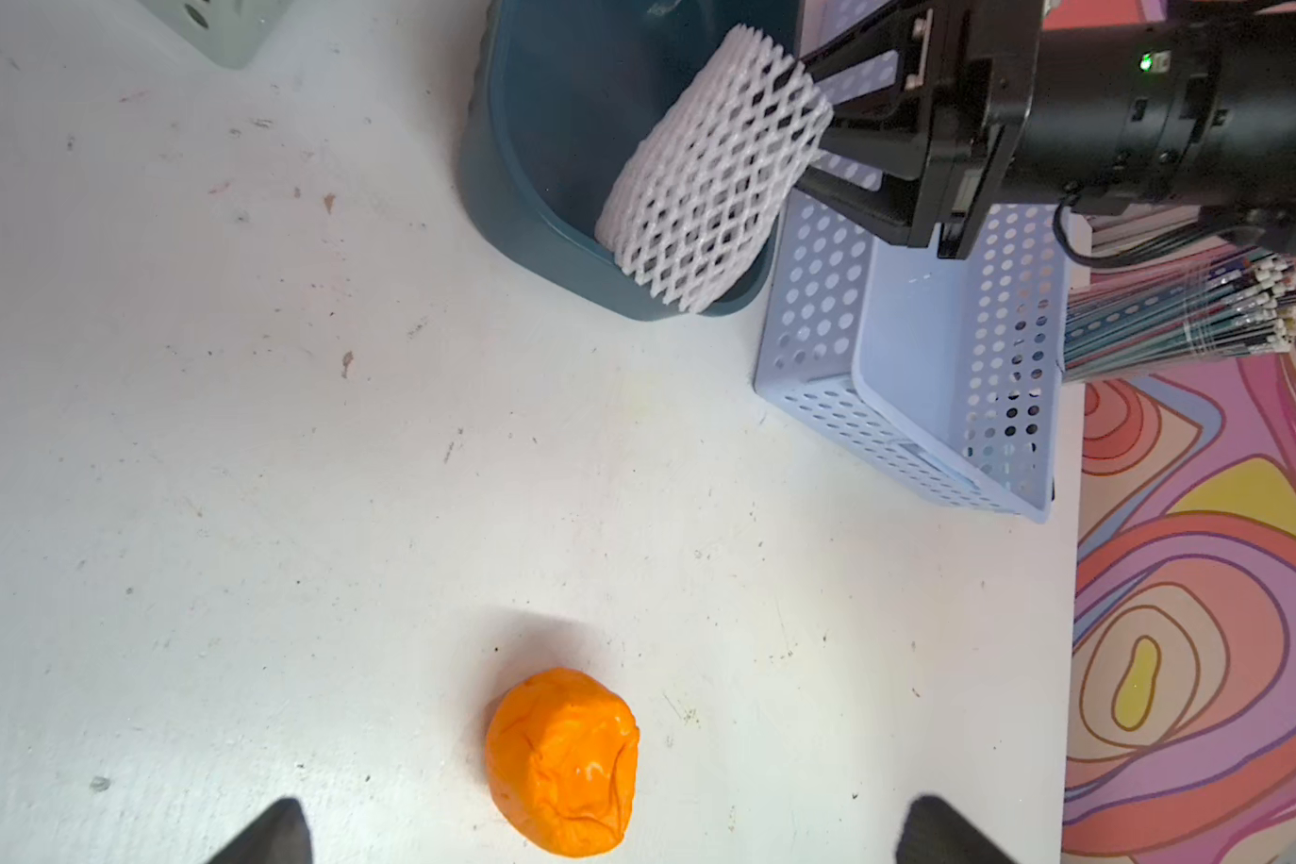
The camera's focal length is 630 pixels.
Query: I need the width of the orange at (560, 748). Answer in centimeters. Answer in JSON.
Result: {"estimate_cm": 6.6}
